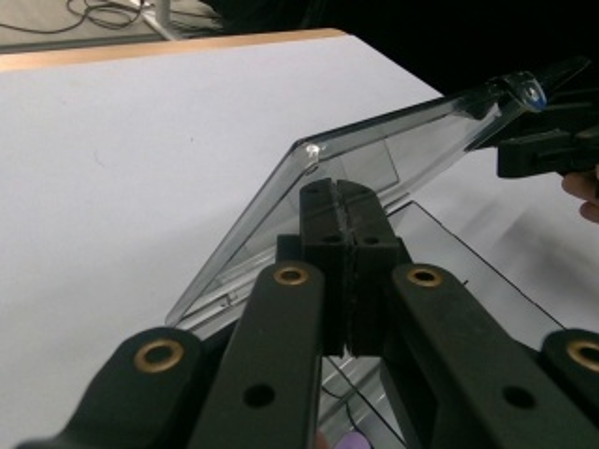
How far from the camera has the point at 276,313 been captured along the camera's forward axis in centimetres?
6.7

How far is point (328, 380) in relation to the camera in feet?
0.71

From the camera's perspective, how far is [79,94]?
0.33 metres

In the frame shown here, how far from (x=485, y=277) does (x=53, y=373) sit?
285mm

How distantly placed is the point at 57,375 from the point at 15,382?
16 mm

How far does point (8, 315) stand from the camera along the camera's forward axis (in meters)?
0.20

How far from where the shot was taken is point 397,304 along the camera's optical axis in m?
0.07

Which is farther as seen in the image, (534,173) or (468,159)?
(468,159)

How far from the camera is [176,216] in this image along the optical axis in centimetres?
27.0

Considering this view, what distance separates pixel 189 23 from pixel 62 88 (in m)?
1.67

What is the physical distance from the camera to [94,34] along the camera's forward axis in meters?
1.52

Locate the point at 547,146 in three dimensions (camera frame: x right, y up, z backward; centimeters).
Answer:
(14.9, 4.7, -23.9)

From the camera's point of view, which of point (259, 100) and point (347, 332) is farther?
point (259, 100)

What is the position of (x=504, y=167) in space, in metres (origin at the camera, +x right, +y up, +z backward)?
(0.127, 0.035, -0.248)

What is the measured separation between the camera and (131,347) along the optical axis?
62 millimetres

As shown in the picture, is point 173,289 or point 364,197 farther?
point 173,289

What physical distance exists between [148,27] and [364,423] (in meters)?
1.86
